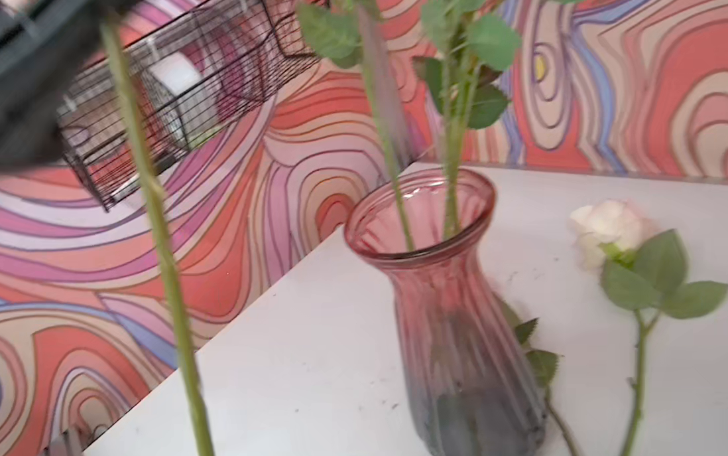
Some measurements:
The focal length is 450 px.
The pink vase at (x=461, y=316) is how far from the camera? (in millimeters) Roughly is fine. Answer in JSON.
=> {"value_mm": 319}
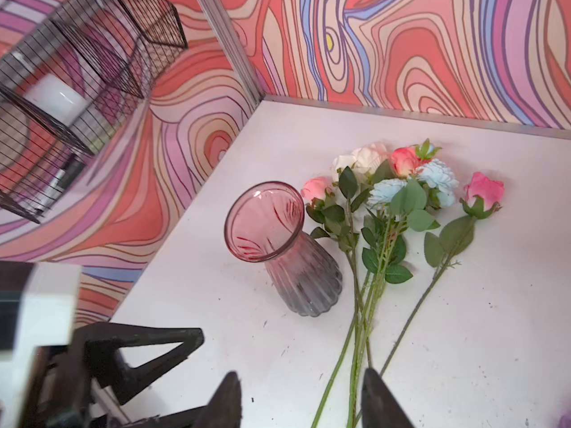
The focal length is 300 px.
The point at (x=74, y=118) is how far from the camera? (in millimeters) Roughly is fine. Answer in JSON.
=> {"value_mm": 413}
